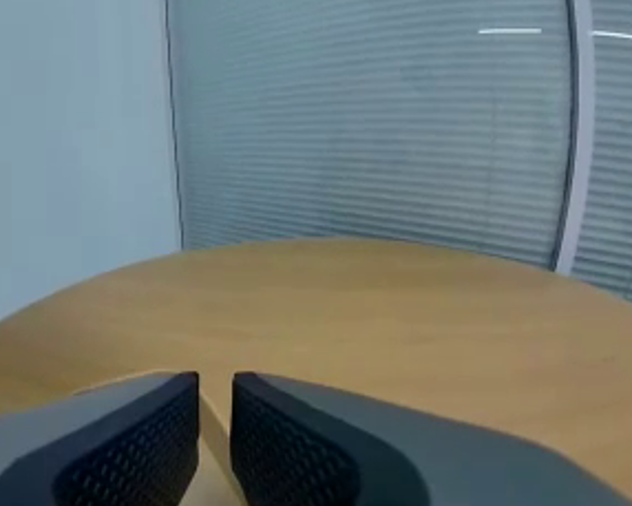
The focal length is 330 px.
Prompt: What distance is there between the surface at (222, 208) and the surface at (478, 345), in cm? No need to be exact.
Response: About 77cm.

Prompt: distance from camera to the surface at (478, 345), in cm? No need to be exact.
Response: About 39cm.

Prompt: Which is closer to where the photo was taken from, the surface at (98, 149) or the surface at (451, 257)?
Response: The surface at (451, 257).

Prompt: Guess how far the surface at (356, 78) is from the lens. Give it in cm. No need to be exact.
Response: About 68cm.

